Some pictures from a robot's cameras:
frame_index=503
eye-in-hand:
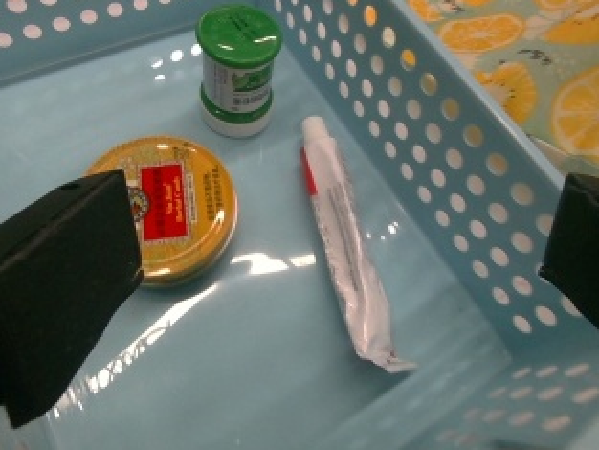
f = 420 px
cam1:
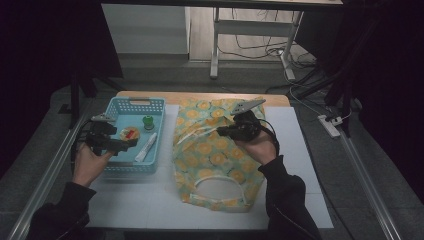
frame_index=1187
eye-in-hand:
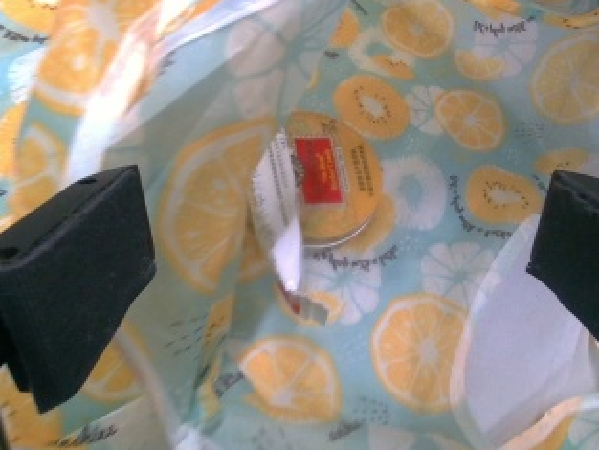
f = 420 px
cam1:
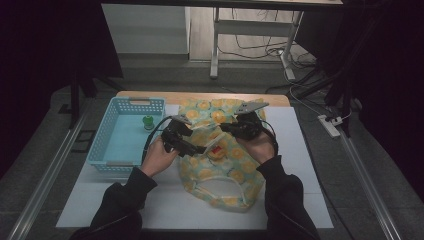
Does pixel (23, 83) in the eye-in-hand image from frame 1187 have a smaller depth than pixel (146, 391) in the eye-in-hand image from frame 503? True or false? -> False
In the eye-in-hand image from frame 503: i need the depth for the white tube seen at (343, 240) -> Approximately 191 mm
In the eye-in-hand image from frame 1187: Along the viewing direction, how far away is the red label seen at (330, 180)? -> Approximately 195 mm
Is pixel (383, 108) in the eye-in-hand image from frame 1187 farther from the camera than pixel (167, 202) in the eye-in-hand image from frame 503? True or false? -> True
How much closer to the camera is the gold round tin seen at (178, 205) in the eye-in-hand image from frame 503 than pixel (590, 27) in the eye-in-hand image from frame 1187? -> 41 mm
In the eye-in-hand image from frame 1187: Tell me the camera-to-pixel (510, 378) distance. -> Approximately 193 mm
